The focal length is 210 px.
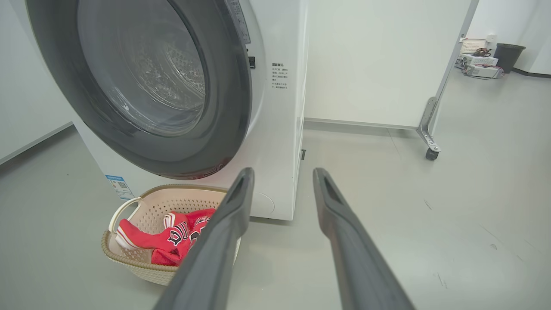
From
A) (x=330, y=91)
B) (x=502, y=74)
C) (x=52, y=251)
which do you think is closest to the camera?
(x=52, y=251)

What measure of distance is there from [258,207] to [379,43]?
2.456 ft

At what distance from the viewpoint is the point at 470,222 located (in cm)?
61.0

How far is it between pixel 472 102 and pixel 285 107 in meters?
1.642

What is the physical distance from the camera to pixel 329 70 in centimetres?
88.6

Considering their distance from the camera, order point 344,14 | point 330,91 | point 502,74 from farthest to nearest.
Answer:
point 502,74
point 330,91
point 344,14

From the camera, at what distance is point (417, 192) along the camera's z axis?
723 millimetres

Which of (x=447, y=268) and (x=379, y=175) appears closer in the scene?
(x=447, y=268)

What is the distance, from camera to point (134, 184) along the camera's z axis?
60.7cm

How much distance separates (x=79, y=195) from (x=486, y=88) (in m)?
2.596

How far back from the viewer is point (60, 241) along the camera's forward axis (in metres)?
0.574

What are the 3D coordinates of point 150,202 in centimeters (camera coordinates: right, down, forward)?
(-31.7, 12.3, 54.6)

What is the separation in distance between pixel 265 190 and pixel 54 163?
996 mm

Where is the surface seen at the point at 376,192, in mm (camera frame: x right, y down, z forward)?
(353, 130, 725)

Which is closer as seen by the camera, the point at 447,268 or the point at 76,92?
the point at 76,92

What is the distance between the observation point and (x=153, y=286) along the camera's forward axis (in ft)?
1.574

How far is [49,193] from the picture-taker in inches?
29.06

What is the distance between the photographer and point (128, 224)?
0.455 m

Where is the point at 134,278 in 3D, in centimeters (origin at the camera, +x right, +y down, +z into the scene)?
(-33.2, 29.7, 49.5)

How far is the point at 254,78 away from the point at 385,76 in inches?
27.55

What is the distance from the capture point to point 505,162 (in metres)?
0.843

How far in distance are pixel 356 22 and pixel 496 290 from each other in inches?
34.65
